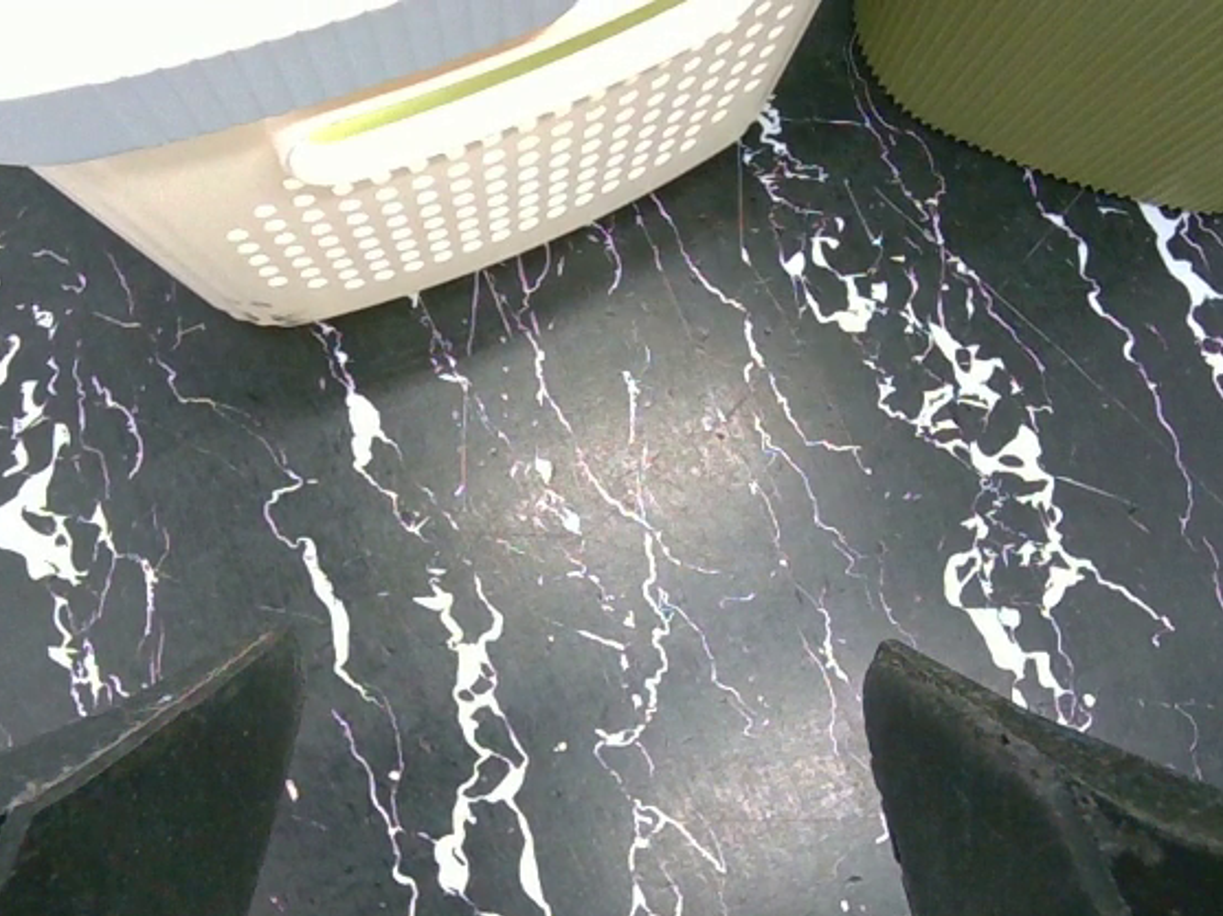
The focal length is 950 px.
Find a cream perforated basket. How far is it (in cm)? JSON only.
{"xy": [319, 209], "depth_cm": 25.4}
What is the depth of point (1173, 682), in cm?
35.9
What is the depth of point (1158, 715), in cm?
35.8
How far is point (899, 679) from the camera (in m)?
0.136
